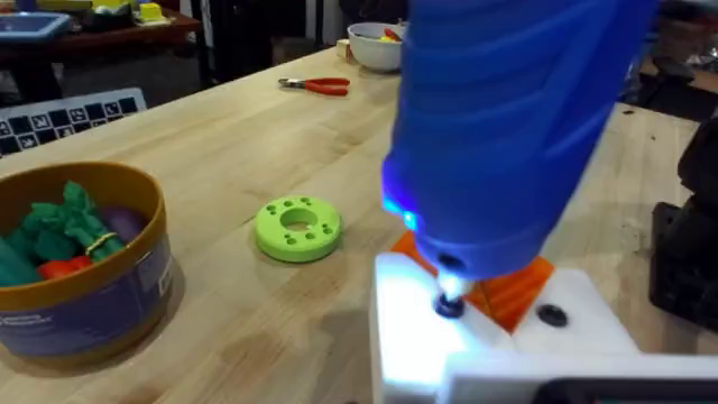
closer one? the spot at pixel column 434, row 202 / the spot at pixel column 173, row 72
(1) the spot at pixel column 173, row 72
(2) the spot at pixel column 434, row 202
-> (2) the spot at pixel column 434, row 202
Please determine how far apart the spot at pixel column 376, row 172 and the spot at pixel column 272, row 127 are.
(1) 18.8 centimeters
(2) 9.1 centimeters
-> (1) 18.8 centimeters
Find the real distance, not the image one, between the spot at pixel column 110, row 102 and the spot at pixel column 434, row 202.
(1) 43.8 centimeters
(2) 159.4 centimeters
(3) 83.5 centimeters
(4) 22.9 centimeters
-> (2) 159.4 centimeters
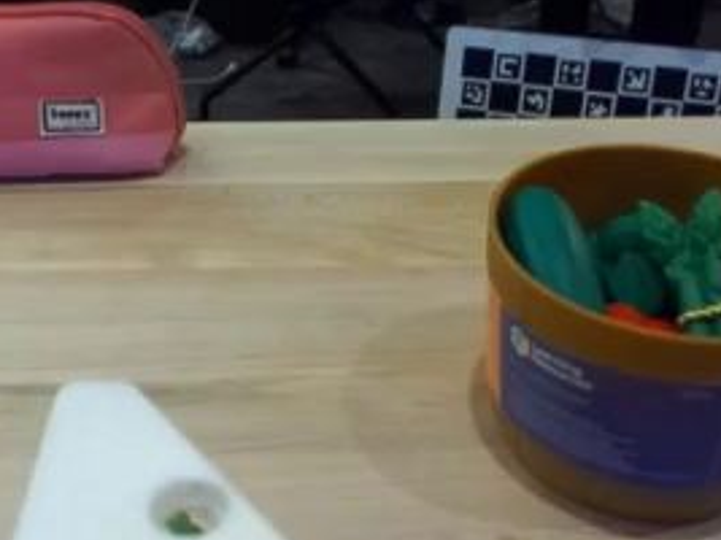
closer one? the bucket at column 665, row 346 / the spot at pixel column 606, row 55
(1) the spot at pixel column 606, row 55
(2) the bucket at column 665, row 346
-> (2) the bucket at column 665, row 346
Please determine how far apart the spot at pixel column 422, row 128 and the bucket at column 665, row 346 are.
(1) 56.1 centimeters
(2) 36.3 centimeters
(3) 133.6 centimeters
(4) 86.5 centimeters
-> (2) 36.3 centimeters
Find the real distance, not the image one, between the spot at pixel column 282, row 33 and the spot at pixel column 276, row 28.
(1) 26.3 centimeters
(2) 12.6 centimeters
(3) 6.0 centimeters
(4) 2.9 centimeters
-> (4) 2.9 centimeters
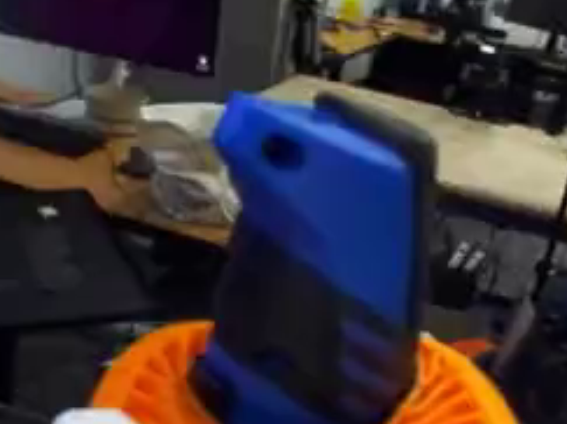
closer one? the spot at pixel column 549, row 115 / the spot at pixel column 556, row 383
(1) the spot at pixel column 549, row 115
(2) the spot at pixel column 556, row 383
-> (2) the spot at pixel column 556, row 383
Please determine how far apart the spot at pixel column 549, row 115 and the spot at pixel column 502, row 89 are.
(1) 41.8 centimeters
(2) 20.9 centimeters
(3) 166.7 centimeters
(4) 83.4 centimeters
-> (1) 41.8 centimeters
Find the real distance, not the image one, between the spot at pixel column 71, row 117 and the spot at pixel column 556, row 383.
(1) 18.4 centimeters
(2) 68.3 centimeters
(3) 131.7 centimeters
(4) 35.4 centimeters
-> (3) 131.7 centimeters
